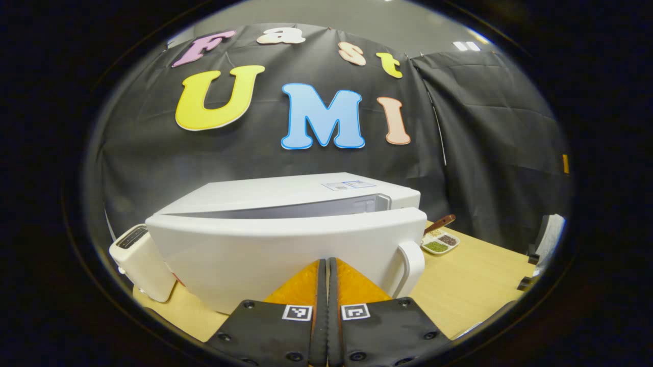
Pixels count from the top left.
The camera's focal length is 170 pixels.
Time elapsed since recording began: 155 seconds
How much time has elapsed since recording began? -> 155 seconds have elapsed since recording began.
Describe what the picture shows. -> A fisheye view shows a gripper in front of a white microwave-like appliance with its door ajar on a light wooden table, with colorful letters on the dark backdrop behind it.
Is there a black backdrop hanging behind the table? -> Yes, a black backdrop hangs behind the table.
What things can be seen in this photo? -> There are colorful letters, a black curtain, a white microwave, a white toaster, a small tray, a wooden table and a gripper.
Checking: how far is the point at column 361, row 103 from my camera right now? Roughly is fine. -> 666mm
